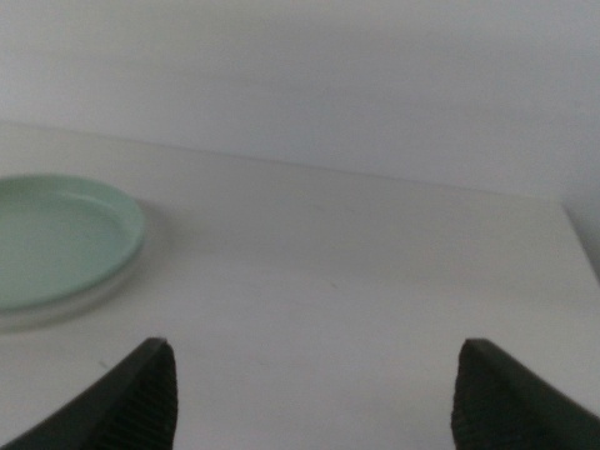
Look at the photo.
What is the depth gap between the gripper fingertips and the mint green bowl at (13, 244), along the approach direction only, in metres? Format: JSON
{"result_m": 0.312}
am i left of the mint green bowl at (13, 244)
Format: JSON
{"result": false}
